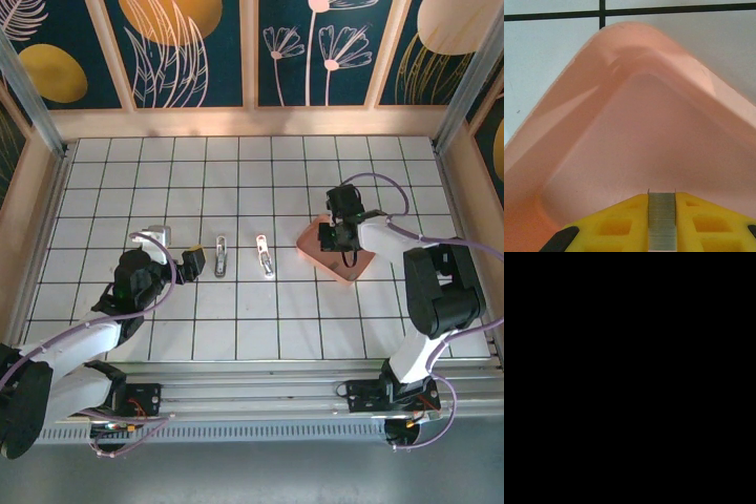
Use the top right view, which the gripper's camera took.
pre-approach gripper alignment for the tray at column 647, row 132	left 0.3 in and up 0.6 in
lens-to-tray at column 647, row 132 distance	4.8 in
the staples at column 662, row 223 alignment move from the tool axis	right 0.0 in and down 0.2 in
